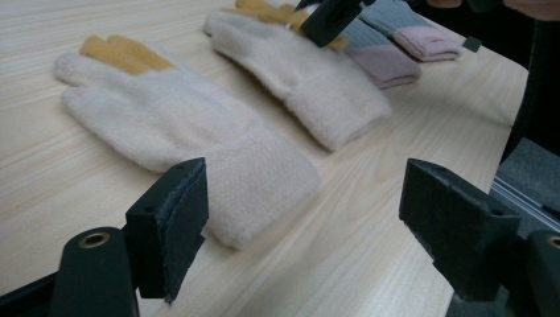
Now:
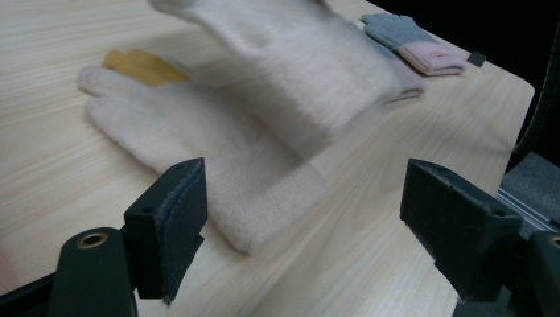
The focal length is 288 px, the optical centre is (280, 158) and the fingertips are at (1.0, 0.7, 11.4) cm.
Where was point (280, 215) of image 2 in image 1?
[270, 208]
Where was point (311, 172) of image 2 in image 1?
[302, 162]
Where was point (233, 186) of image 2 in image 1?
[219, 179]
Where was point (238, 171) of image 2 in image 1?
[225, 162]
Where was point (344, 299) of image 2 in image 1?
[337, 293]
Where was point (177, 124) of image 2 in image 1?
[160, 114]
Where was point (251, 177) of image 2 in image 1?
[239, 168]
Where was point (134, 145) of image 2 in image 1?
[113, 137]
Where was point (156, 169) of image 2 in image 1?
[137, 162]
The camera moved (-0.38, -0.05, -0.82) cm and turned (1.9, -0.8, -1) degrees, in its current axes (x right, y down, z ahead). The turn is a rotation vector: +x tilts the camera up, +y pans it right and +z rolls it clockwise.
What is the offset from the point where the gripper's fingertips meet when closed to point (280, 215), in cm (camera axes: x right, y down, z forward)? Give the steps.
Same point in image 1: (270, 208)
Lens distortion: small
Without the rotation = (270, 208) rotated by (-1.9, 0.8, 1) degrees = (273, 218)
Disparity in x = 273 - 280 = -7 px, too small to triangulate
Depth by eye ~ 15.7 cm
Right of the camera = (x - centre x) * depth / focal length = (280 - 280) * 15.7 / 288 = 0.0 cm
Down from the camera = (y - centre y) * depth / focal length = (215 - 158) * 15.7 / 288 = 3.1 cm
Offset = (right, down, depth) - fingertips = (0.0, 3.1, 15.7) - (1.0, 0.7, 11.4) = (-1.0, 2.4, 4.3) cm
If I closed now, would that point be between the fingertips? no
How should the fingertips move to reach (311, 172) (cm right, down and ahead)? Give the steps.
Same point in image 1: (302, 162)
Lens distortion: small
Without the rotation = (302, 162) rotated by (-1.9, 0.8, 1) degrees = (306, 172)
Disparity in x = 306 - 311 = -5 px, too small to triangulate
Depth by eye ~ 18.6 cm
Right of the camera = (x - centre x) * depth / focal length = (311 - 280) * 18.6 / 288 = 2.0 cm
Down from the camera = (y - centre y) * depth / focal length = (172 - 158) * 18.6 / 288 = 0.9 cm
Offset = (right, down, depth) - fingertips = (2.0, 0.9, 18.6) - (1.0, 0.7, 11.4) = (1.0, 0.2, 7.2) cm
If I closed now, would that point be between the fingertips? no
